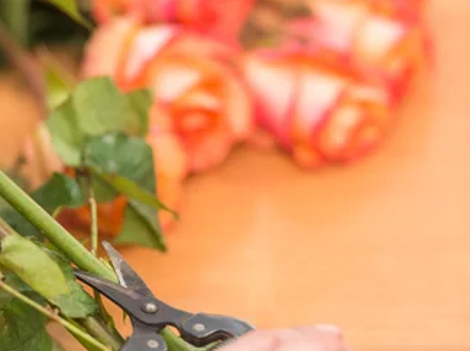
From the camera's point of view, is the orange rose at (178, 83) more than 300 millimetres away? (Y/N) Y
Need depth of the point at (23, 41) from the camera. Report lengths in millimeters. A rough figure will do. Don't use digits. eight hundred seventy-seven millimetres
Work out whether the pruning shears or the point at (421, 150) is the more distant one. the point at (421, 150)
